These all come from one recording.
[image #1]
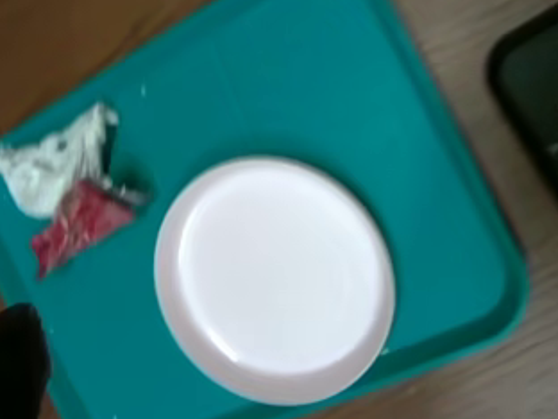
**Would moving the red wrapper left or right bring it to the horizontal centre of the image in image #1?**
right

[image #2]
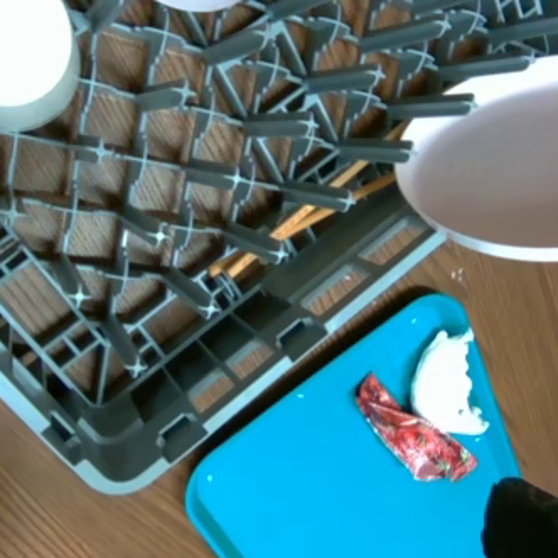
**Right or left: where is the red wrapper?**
right

